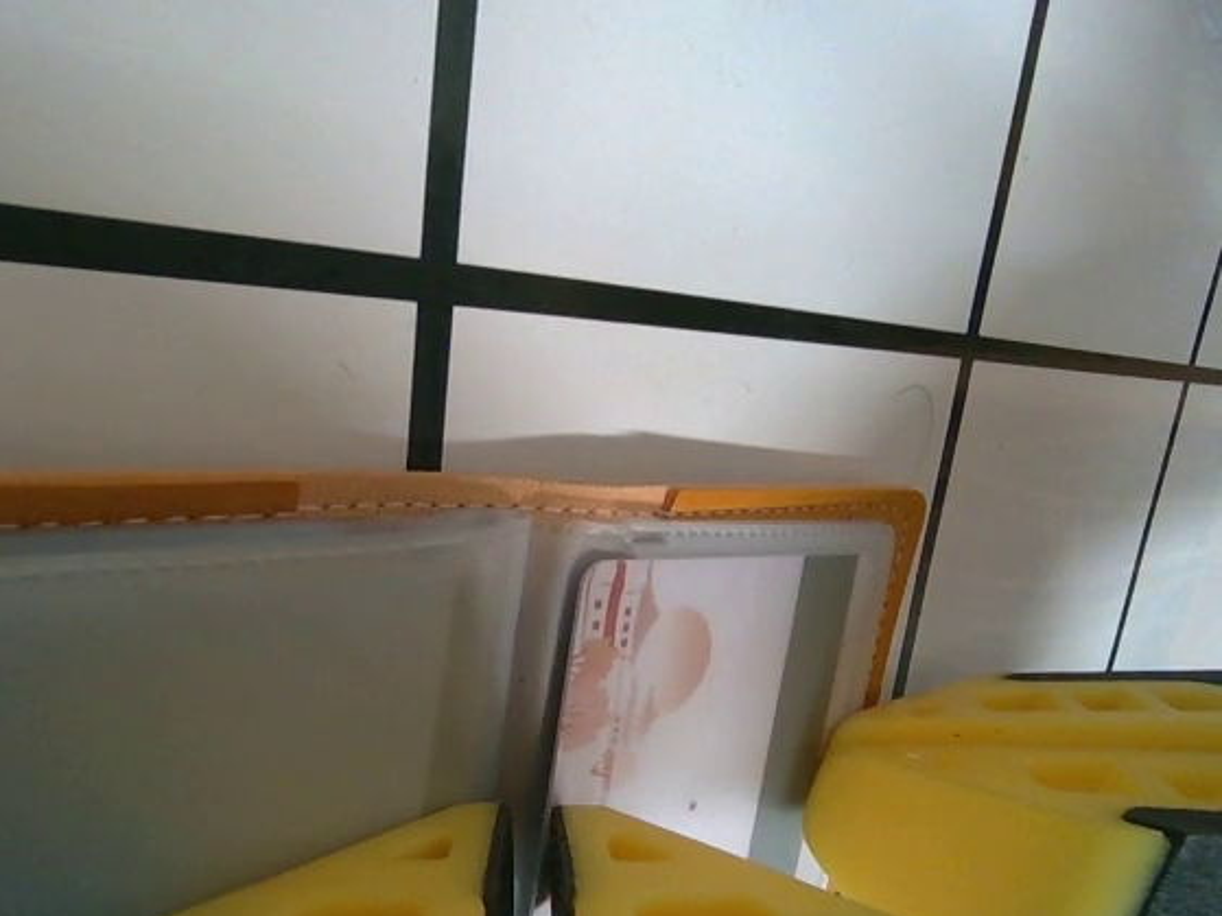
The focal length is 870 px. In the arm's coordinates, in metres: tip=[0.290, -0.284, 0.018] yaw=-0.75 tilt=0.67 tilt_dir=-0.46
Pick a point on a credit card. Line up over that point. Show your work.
Credit card: pixel (709, 700)
Going straight down, the gripper lands at: (531, 844)
Gap right in the image ≈ 0.028 m
Gap up in the image ≈ 0.008 m
Image right, in the arm's axes = (cos(yaw), sin(yaw)) = (cos(-0.75), sin(-0.75)) = (0.732, -0.682)
Image up, in the arm's axes = (-sin(yaw), cos(yaw)) = (0.682, 0.732)
Move = gap right · image right + gap up · image up = 0.028 · (0.732, -0.682) + 0.008 · (0.682, 0.732) = (0.026, -0.013) m
Goal = tip + move = (0.290, -0.284) + (0.026, -0.013) = (0.316, -0.297) m
Distance to move = √(0.026² + (-0.013)²) = 0.029 m
Lined up before moving (within 0.02 m)? 0.029 ≥ 0.02, so no
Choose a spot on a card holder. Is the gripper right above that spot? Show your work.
Card holder: pixel (154, 724)
Going straight down, the gripper lands at: (531, 844)
Gap right in the image ≈ -0.037 m
Gap up in the image ≈ 0.026 m
Image right, in the arm's axes = (cos(yaw), sin(yaw)) = (cos(-0.75), sin(-0.75)) = (0.732, -0.682)
Image up, in the arm's axes = (-sin(yaw), cos(yaw)) = (0.682, 0.732)
Move = gap right · image right + gap up · image up = -0.037 · (0.732, -0.682) + 0.026 · (0.682, 0.732) = (-0.009, 0.044) m
Goal = tip + move = (0.290, -0.284) + (-0.009, 0.044) = (0.281, -0.240) m
Distance to move = √((-0.009)² + 0.044²) = 0.045 m
Lined up (within 0.02 m)? 0.045 ≥ 0.02, so no
